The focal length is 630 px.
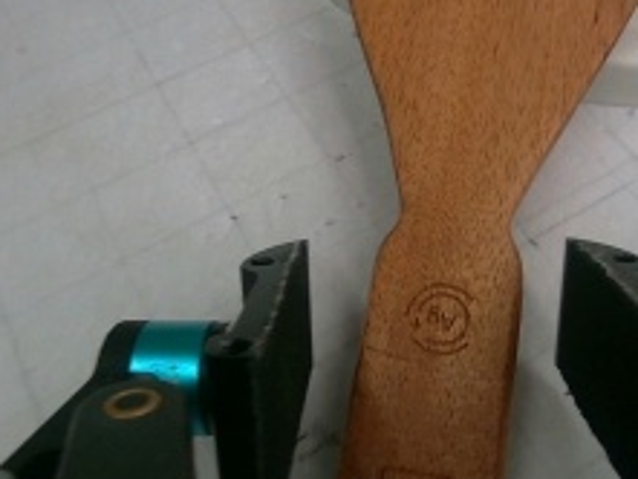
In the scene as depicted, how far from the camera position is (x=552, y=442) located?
101 mm

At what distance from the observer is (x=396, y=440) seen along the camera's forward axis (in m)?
0.09

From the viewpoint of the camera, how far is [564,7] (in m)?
0.12

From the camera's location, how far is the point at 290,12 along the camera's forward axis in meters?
0.16

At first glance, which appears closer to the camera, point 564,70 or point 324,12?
point 564,70

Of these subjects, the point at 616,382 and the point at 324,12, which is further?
the point at 324,12

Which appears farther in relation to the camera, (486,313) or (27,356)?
(27,356)

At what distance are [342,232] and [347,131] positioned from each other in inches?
0.99

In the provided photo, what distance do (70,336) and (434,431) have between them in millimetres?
72

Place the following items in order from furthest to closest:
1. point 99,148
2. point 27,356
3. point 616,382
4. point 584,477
1. point 99,148
2. point 27,356
3. point 584,477
4. point 616,382

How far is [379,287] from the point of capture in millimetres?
102

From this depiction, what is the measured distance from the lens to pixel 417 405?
0.304ft

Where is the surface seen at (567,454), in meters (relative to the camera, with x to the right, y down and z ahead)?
(0.041, 0.036, 0.100)

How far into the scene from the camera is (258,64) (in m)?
0.15

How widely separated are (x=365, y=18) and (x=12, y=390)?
98 mm

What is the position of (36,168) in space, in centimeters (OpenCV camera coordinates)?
(-6.1, -1.5, 14.3)

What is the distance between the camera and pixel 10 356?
0.12 metres

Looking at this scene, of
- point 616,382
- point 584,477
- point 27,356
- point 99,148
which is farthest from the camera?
point 99,148

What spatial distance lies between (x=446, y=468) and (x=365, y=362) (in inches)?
0.79

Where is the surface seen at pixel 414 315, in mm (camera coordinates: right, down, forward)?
(15, 12, 99)

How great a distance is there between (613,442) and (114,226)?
0.10 meters

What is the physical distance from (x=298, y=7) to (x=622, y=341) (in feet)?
0.38

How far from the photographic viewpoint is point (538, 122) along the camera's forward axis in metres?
0.11
